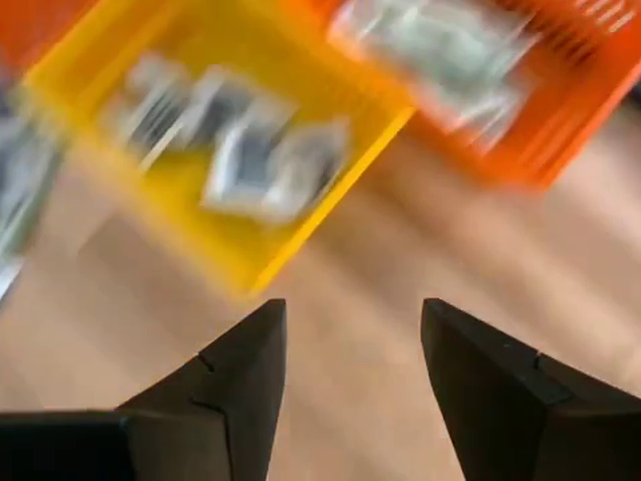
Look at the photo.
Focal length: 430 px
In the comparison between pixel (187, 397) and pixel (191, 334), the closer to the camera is pixel (187, 397).
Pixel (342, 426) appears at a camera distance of 22.9 cm.
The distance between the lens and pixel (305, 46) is 21.0 cm.
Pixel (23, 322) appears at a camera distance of 23.9 cm.
